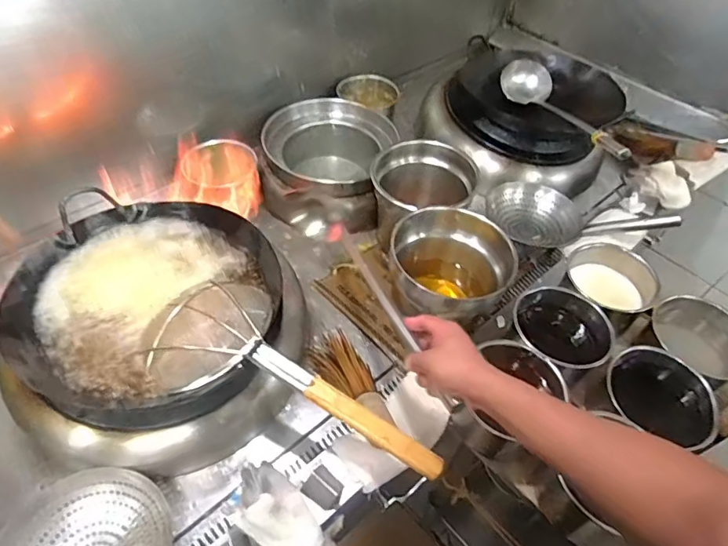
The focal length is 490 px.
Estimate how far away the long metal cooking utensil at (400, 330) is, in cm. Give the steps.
Endpoints: (337, 226), (452, 408)
Actual size ≈ 32.3 cm
Size in the image = sqrt((452 - 337)^2 + (408 - 226)^2) = 215 px
Distance from the camera = focal length * actual size / size in the image = 490 * 32.3 / 215 = 73.6 cm
